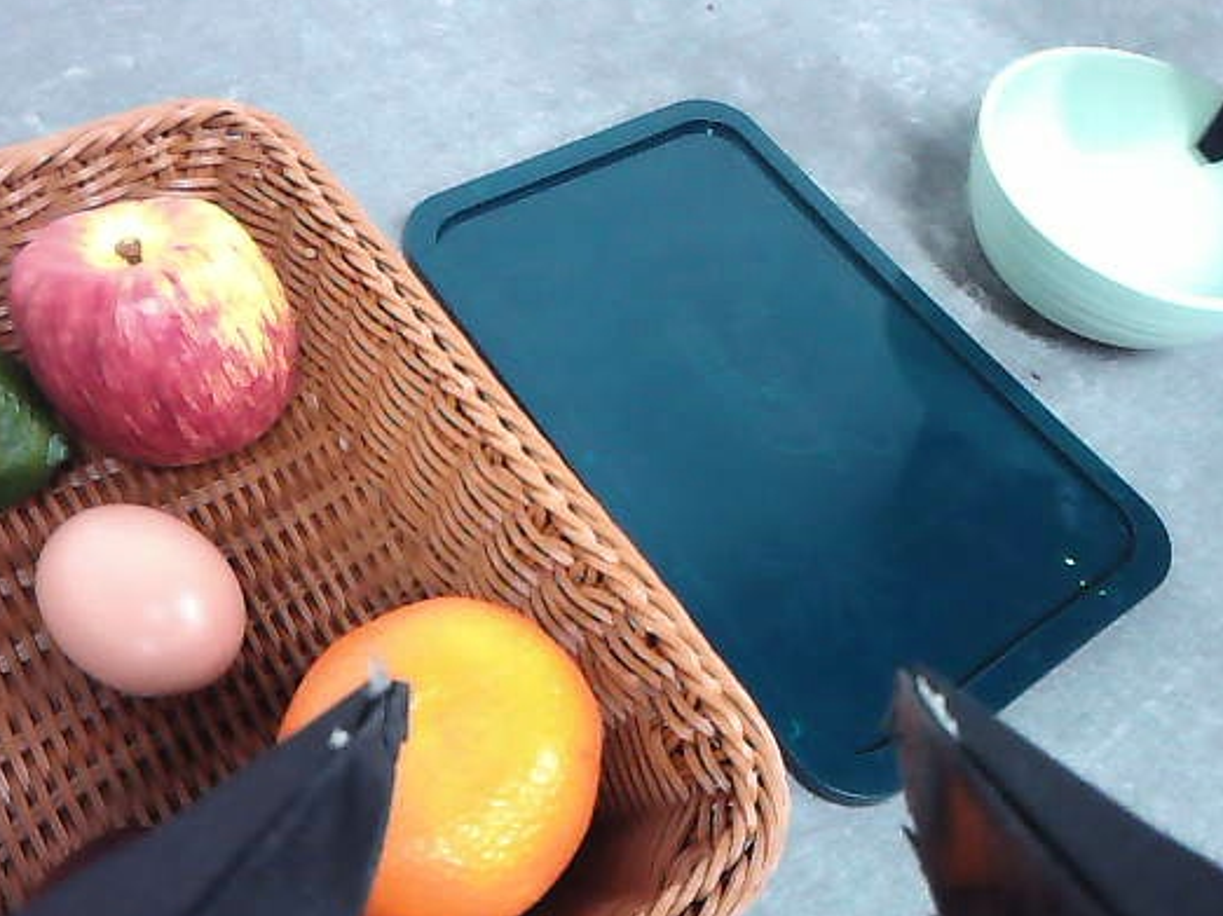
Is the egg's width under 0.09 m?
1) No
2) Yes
2) Yes
